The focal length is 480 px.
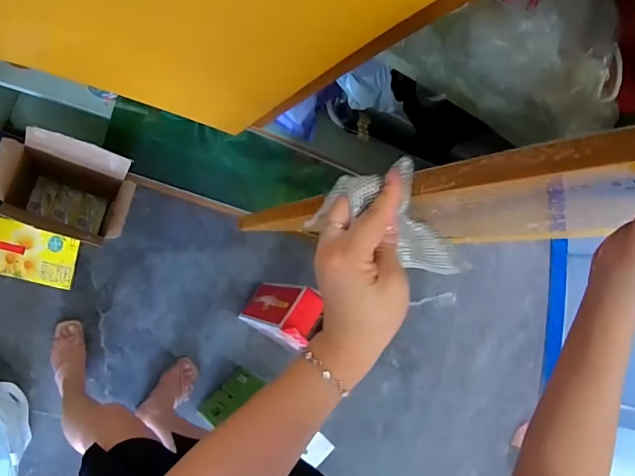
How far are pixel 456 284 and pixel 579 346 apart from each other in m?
1.429

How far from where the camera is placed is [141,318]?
1.193 meters

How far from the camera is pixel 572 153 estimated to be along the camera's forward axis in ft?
0.677

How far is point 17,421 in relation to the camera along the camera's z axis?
82.8 centimetres

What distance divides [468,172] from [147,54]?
776mm

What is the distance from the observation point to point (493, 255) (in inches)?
65.49

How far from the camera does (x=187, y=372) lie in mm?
1169

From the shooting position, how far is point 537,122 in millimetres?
440

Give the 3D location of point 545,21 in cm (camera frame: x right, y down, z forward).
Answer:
(22.9, -21.3, 39.9)

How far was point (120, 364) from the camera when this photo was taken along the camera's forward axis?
3.663 ft

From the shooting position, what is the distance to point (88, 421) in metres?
0.669

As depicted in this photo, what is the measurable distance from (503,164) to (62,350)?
1.105 metres

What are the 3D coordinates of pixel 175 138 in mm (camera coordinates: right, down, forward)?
(-327, -234, 1062)

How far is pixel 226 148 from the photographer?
1.119m

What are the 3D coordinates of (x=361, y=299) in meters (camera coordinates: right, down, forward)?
(0.028, 0.039, 0.305)
